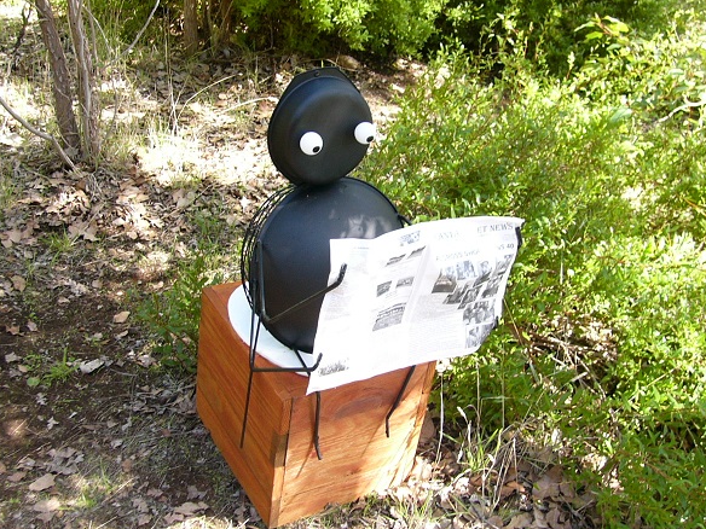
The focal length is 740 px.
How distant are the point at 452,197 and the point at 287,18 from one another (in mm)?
2441

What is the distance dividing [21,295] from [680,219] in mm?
3113

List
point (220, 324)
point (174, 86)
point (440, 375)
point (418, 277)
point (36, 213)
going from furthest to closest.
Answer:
point (174, 86), point (36, 213), point (440, 375), point (220, 324), point (418, 277)

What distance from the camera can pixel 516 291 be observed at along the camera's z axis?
276 centimetres

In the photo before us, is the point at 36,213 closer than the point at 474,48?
Yes

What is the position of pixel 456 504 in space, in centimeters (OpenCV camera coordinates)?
(36, 84, 260)

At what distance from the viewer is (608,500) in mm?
2367

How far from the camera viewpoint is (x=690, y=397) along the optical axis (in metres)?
2.55

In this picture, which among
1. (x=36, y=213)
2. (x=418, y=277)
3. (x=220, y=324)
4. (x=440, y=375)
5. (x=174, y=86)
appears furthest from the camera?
(x=174, y=86)

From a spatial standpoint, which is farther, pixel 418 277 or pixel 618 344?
pixel 618 344

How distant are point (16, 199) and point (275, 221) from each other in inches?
89.7

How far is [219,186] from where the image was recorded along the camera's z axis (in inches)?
161

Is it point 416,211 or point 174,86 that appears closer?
point 416,211

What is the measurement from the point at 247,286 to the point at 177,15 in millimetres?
3451

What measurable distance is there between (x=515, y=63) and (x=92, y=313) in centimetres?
238

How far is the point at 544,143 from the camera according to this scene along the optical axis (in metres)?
3.22

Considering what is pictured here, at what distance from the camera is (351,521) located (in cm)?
249

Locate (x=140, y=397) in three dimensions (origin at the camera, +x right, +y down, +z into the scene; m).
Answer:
(-0.83, 0.52, 2.89)

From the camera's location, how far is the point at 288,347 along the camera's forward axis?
214cm

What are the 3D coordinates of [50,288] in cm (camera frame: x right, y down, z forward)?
(-138, 11, 338)

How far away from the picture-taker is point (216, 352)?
2433 millimetres

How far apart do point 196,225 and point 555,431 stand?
2064 millimetres

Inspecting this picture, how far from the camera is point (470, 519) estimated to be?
2.55 m
